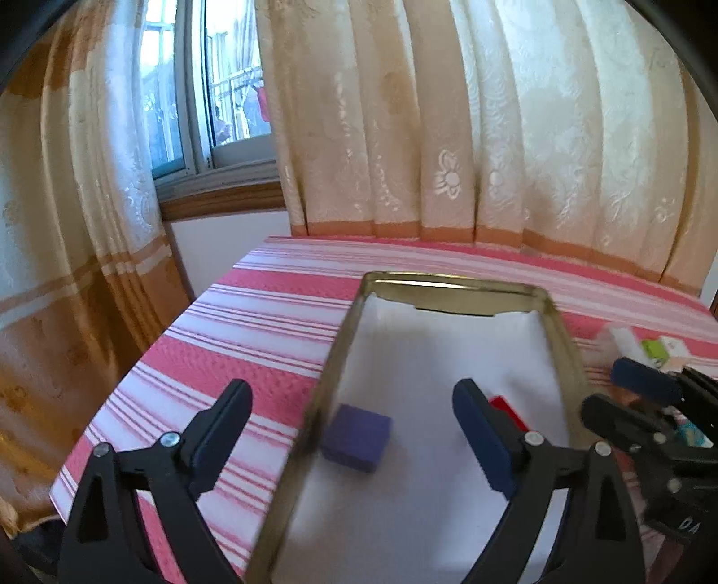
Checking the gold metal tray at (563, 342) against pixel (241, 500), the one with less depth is pixel (241, 500).
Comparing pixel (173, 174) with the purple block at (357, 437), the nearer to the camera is the purple block at (357, 437).
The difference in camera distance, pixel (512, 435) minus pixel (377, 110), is -26.1 cm.
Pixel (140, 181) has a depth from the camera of 49.1 cm.
